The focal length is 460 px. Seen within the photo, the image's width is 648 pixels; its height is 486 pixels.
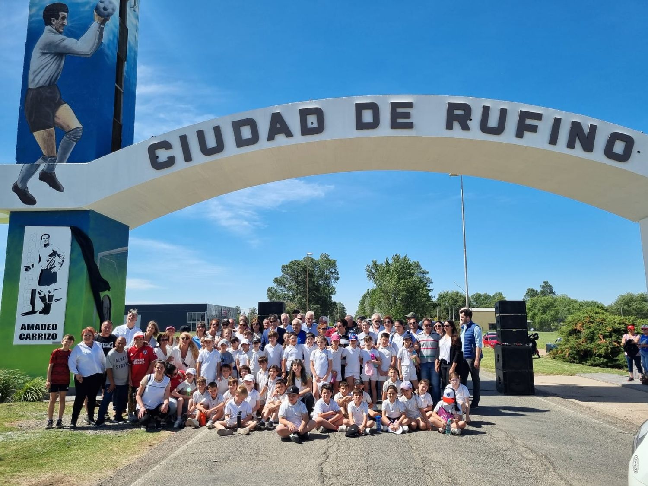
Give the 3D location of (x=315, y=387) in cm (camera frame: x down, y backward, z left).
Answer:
(257, -814, 16)

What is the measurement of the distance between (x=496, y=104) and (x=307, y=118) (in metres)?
4.50

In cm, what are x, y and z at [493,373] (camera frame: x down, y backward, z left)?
(448, -1573, -586)

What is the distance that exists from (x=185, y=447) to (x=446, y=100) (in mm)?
9082

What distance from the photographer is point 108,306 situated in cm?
1205

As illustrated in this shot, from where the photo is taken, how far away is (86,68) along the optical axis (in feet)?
40.4

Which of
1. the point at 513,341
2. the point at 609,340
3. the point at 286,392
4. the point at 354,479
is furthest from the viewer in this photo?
the point at 609,340

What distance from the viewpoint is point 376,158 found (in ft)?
39.8

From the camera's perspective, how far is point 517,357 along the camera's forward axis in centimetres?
1084

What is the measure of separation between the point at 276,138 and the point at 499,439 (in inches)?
309

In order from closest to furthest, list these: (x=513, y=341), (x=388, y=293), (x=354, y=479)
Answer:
1. (x=354, y=479)
2. (x=513, y=341)
3. (x=388, y=293)

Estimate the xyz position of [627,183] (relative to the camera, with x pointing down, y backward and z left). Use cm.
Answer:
(-143, -1091, -725)

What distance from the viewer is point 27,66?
12250 millimetres

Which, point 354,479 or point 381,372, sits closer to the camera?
point 354,479

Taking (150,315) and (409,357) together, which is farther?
(150,315)

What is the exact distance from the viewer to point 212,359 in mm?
8508

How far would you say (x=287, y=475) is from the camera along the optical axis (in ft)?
17.1

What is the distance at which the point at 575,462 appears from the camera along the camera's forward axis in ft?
18.6

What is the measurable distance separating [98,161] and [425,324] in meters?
8.84

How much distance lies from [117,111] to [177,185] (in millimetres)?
3834

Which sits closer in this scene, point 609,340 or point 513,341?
point 513,341

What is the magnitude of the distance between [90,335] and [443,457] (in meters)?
6.18

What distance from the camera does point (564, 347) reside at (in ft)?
63.1
